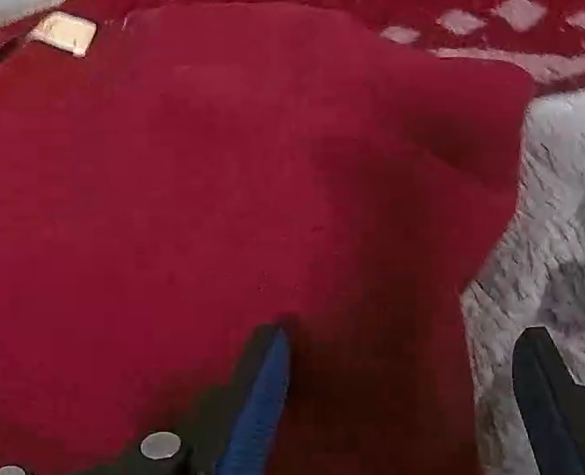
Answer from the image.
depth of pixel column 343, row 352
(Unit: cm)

13 centimeters.

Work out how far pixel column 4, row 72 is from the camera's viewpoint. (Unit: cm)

25 centimeters.

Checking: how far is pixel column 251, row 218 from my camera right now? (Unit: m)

0.15 meters.

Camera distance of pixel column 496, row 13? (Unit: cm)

21 centimeters.

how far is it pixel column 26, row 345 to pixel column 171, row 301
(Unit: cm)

5 centimeters.

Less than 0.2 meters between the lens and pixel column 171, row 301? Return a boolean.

True

